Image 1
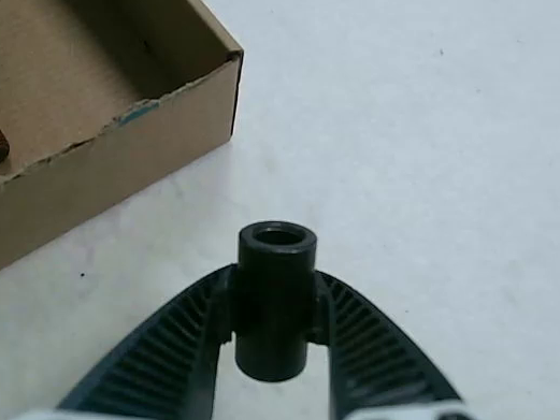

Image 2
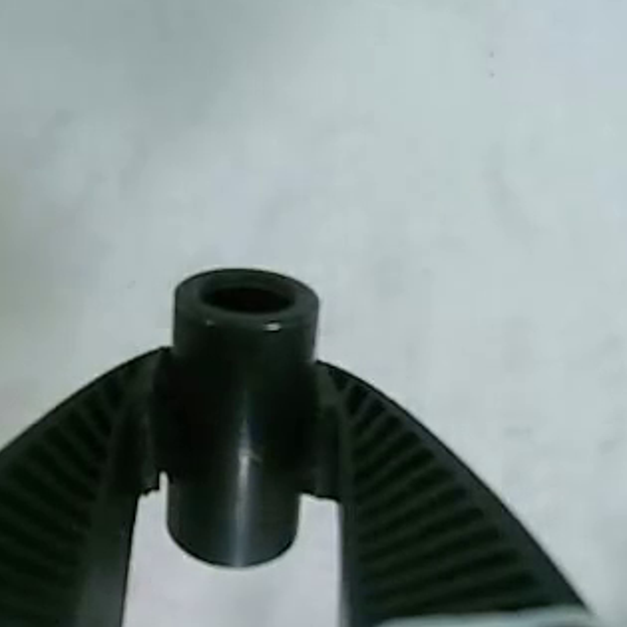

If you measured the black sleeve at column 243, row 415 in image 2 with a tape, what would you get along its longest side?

Physically, the black sleeve at column 243, row 415 in image 2 is about 4.2 cm in length.

